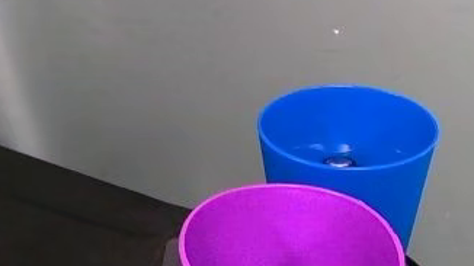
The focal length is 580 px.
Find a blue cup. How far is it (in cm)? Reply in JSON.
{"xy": [362, 143], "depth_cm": 23.7}
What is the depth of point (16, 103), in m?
1.012
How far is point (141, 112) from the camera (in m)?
0.858
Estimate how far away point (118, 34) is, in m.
0.811
